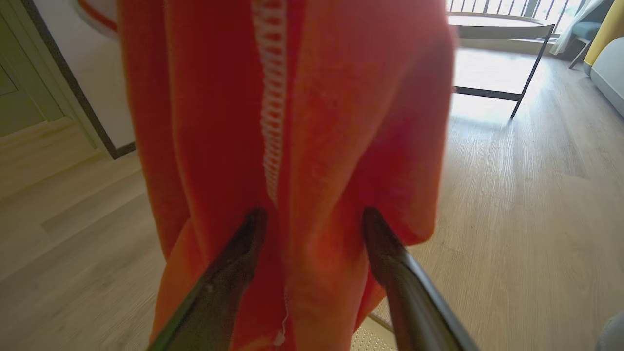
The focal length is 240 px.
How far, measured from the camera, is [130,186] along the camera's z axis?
0.98 metres

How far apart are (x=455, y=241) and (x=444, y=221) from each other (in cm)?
7.5

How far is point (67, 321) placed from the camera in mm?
556

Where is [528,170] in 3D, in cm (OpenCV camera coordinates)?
(83.3, -1.4, 90.1)

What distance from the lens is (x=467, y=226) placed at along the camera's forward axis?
713mm

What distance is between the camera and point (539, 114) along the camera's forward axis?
126.3cm

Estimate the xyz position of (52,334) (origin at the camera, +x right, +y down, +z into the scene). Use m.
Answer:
(-0.627, 0.388, 0.535)

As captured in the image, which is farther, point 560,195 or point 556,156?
point 556,156

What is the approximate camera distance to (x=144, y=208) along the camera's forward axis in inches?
33.99

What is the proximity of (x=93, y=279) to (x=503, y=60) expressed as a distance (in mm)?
3094

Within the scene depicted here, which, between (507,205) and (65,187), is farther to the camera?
(65,187)

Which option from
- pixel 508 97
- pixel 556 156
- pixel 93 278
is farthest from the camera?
pixel 508 97

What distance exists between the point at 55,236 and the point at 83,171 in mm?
437

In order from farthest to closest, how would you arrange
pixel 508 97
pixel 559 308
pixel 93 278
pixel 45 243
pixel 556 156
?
pixel 508 97 > pixel 556 156 > pixel 45 243 > pixel 93 278 > pixel 559 308

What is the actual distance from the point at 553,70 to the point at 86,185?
10.639ft

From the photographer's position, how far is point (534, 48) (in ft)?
7.58

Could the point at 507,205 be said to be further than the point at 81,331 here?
Yes

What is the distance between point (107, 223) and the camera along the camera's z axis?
0.82 m

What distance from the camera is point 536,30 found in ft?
2.98

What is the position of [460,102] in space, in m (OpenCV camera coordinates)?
(0.903, -0.434, 1.442)

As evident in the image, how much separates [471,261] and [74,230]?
1.25 meters

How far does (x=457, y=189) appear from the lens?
33.14 inches

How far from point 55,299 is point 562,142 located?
1.94 m
